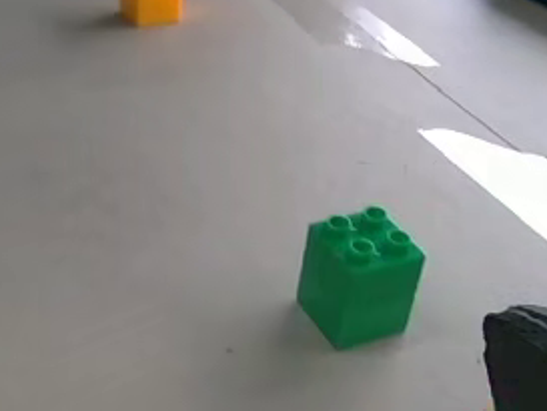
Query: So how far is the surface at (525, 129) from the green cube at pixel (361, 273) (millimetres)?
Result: 199 mm
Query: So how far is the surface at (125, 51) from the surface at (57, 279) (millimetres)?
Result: 206 mm
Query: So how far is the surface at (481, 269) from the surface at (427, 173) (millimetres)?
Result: 72 mm
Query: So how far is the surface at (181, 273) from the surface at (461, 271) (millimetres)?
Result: 115 mm
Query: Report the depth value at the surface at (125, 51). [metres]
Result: 0.470 m
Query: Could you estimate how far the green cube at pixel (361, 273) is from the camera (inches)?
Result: 10.9 in
